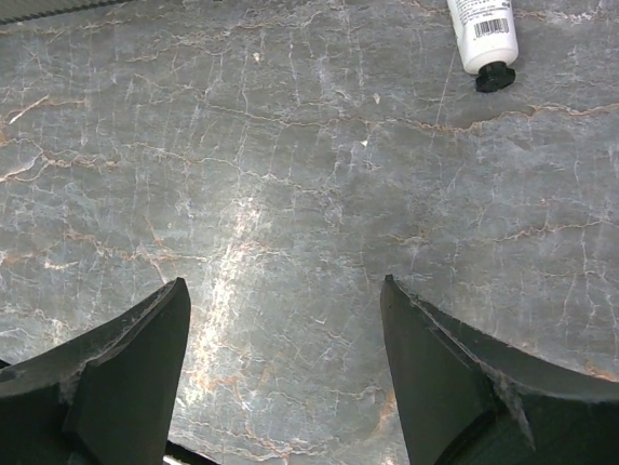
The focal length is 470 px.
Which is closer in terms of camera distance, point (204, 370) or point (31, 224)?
point (204, 370)

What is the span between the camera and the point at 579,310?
225mm

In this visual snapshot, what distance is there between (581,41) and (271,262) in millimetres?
189

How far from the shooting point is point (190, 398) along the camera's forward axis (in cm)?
26.1

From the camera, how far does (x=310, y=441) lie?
0.247 meters

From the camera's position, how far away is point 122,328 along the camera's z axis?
9.9cm

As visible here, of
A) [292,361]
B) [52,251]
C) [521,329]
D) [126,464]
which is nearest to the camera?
[126,464]

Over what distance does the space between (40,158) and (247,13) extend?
0.159 m

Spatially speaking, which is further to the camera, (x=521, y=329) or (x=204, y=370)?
(x=204, y=370)

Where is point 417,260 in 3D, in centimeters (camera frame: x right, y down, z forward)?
(5.5, 1.4, 24.1)

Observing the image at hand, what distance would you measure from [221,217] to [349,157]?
0.078 m

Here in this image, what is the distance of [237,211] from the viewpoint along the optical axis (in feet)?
0.857

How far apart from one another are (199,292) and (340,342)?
8.4 centimetres

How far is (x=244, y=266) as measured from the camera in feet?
0.849

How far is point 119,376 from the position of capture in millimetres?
86

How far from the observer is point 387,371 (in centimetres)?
24.1

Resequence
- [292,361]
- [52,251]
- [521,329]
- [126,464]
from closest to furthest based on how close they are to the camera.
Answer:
[126,464], [521,329], [292,361], [52,251]

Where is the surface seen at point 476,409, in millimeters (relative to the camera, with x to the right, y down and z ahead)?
(27, 28, 75)

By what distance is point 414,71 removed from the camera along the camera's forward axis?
24.6 centimetres

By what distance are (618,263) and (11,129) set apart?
0.356 metres

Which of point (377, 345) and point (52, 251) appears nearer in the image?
point (377, 345)

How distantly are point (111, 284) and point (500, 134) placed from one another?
0.759 feet

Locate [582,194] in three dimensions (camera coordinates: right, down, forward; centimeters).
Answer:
(13.0, -1.8, 22.8)
